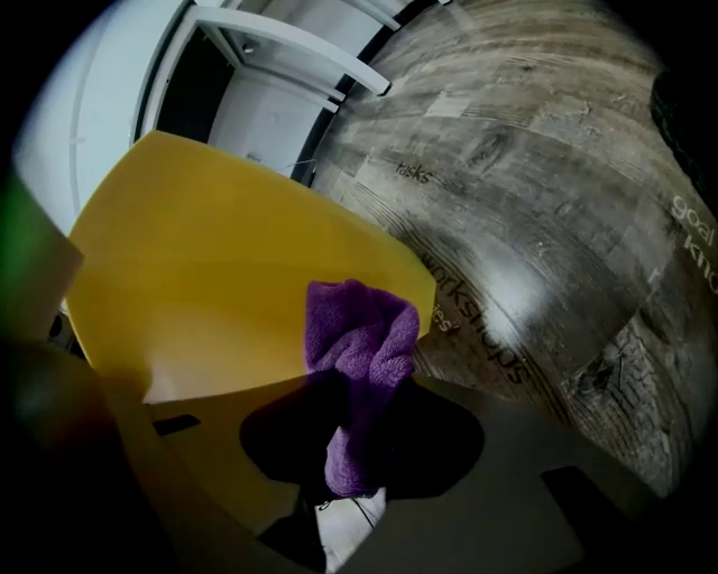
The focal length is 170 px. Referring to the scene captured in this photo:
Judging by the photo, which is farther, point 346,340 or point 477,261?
point 477,261

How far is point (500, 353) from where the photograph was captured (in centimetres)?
13.9

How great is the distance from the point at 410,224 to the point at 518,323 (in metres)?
0.20

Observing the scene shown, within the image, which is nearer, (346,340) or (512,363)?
(346,340)

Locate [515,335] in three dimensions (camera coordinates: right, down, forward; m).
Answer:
(0.148, 0.045, 0.130)

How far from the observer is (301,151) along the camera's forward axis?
0.94m

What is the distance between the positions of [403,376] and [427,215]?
0.23m

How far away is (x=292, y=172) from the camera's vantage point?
1.02m

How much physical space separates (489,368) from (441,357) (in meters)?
0.06

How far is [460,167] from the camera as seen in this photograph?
0.19 meters

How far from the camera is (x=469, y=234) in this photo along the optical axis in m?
0.18

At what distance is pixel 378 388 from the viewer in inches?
3.56

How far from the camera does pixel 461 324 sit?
0.18m

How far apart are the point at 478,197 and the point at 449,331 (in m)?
0.17

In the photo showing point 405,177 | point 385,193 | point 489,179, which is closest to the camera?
point 489,179

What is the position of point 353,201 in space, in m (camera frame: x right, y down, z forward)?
(-0.026, -0.233, 0.416)

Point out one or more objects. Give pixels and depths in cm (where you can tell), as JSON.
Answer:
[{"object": "bin", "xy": [224, 279]}, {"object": "bunched purple cloth", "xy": [360, 348], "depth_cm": 9.9}]

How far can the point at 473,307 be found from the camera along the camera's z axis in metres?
0.17
